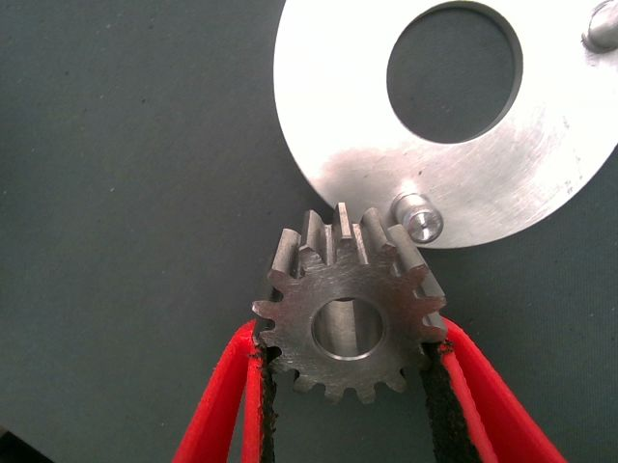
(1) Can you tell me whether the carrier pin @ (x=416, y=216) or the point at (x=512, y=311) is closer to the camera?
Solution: The carrier pin @ (x=416, y=216)
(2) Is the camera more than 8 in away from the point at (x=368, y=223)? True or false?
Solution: False
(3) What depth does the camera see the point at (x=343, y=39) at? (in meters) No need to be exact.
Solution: 0.14 m
